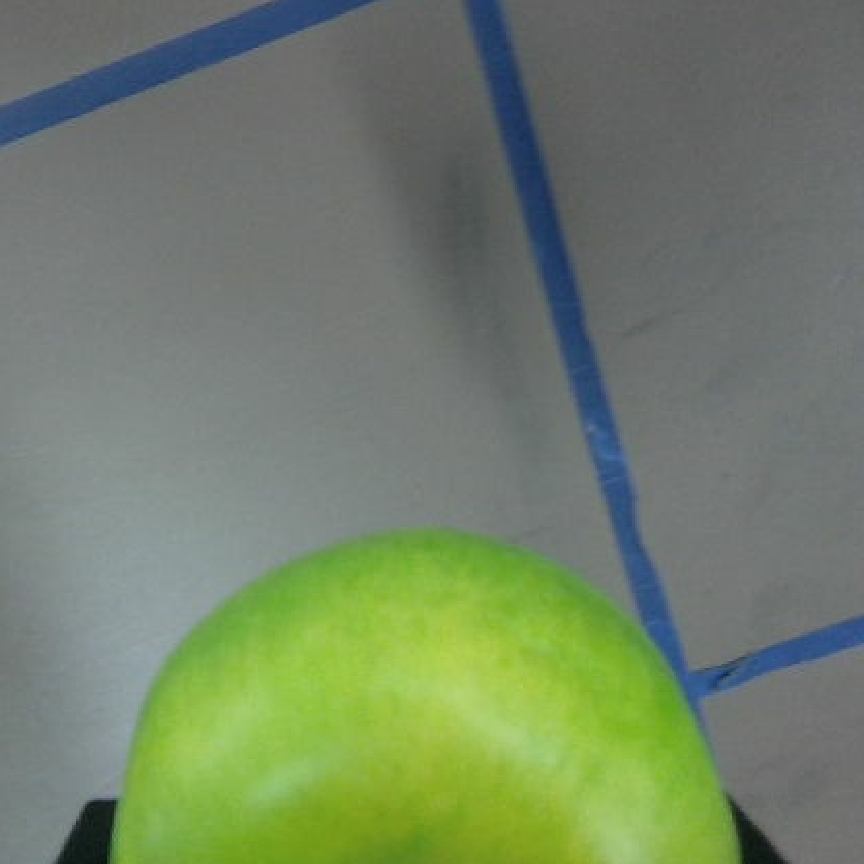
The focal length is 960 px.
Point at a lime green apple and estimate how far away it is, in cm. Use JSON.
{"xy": [418, 755], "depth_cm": 10.2}
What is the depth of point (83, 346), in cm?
29.1
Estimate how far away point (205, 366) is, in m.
0.293
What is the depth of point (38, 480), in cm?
30.0
